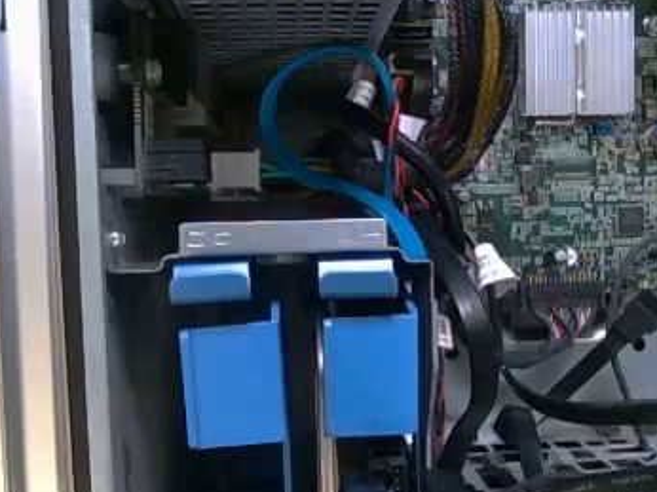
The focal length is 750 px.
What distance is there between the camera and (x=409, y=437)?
0.165m

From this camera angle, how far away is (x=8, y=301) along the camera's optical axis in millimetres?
308

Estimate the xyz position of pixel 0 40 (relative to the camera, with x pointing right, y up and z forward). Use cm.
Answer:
(-13.2, 8.3, 30.6)

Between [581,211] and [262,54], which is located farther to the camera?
[581,211]

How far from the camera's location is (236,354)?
15.8cm

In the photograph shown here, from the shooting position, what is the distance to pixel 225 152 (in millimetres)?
210

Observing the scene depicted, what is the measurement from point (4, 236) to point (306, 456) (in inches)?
7.60

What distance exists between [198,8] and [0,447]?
8.70 inches

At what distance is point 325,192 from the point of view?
0.217m

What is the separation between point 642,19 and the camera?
0.297m

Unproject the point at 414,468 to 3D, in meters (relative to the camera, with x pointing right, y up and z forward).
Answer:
(0.019, -0.049, 0.164)

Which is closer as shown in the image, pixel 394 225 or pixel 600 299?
pixel 394 225

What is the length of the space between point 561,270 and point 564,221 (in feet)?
0.065

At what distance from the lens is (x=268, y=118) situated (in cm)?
22.1

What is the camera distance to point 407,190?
0.221 m

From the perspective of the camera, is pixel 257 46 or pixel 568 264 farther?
pixel 568 264

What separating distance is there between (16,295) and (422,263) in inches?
8.21

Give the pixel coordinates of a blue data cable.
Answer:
(270, 116)
